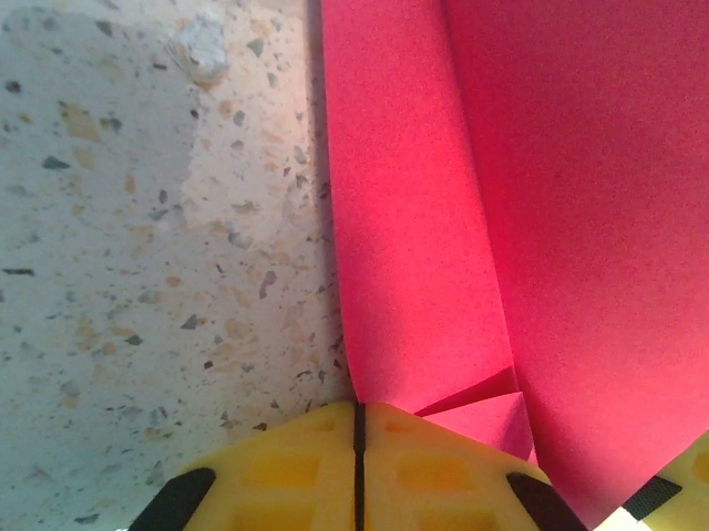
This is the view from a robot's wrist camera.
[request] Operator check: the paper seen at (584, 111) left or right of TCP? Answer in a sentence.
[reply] To line up with the paper seen at (584, 111), the gripper must shift right.
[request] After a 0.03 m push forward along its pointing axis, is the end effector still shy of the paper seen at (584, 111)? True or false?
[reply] False
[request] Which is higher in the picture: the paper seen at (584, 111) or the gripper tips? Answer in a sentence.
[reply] The paper seen at (584, 111) is higher in the picture.
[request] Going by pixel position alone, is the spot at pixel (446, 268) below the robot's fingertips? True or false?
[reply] False.
